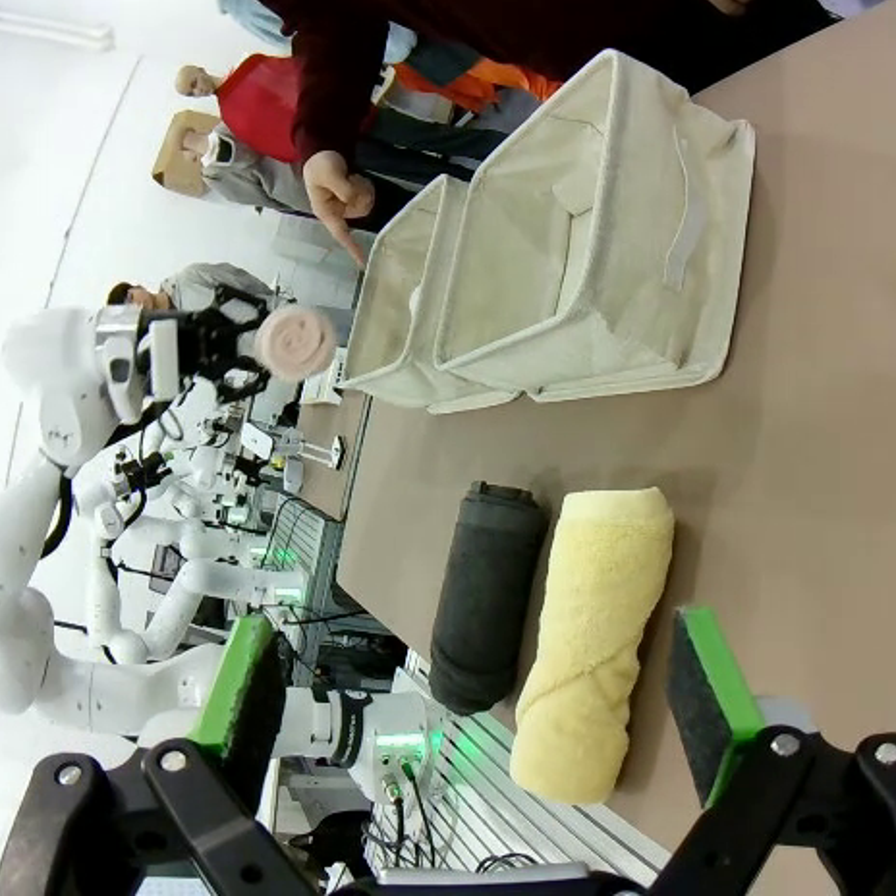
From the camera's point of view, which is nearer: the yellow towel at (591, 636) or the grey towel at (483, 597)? yellow towel
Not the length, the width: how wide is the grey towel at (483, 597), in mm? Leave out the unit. 80
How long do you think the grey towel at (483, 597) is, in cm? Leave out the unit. 21.3
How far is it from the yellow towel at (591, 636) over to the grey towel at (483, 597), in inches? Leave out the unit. 6.7
